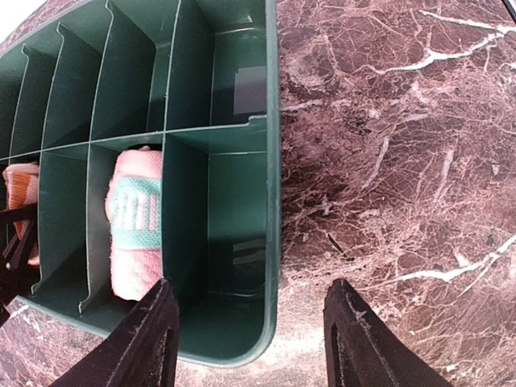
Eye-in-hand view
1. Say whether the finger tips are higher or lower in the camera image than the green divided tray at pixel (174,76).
lower
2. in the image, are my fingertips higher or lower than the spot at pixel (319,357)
higher
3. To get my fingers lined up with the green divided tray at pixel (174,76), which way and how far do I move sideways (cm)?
4.7 cm left
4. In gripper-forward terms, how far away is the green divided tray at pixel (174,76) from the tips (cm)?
11.3 cm
